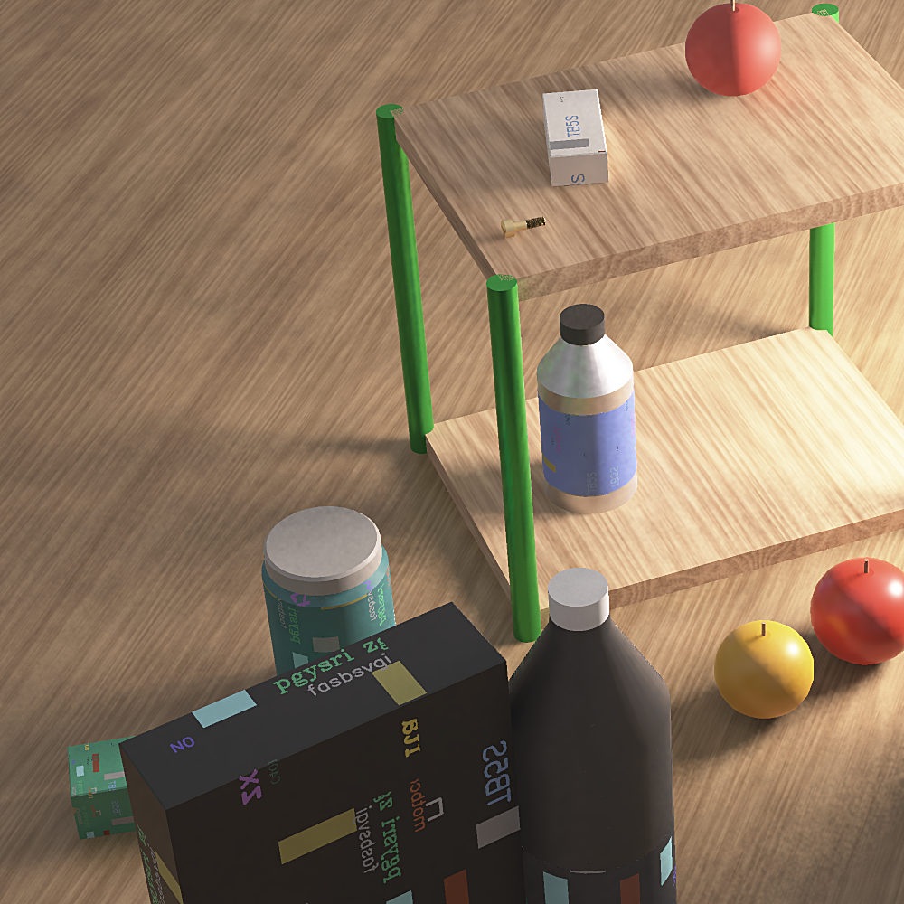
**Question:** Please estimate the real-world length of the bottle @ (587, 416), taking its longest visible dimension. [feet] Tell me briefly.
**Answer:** Approximately 0.5 ft.

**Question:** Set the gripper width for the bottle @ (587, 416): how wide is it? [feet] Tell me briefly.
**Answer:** The bottle @ (587, 416): about 0.2 ft.

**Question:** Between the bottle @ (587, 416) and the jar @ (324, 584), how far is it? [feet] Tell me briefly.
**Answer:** Looks like 0.8 ft.

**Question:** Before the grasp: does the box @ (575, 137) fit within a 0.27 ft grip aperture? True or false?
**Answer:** True

